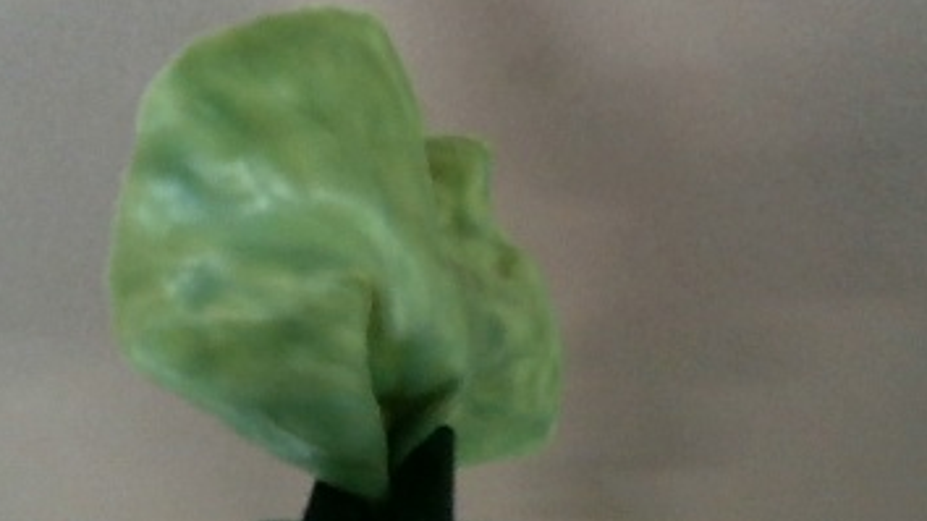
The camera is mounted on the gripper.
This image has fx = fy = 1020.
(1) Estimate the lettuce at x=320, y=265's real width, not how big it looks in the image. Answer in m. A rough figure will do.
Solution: Roughly 0.06 metres.
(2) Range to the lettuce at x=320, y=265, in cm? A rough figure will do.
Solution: Roughly 14 centimetres.
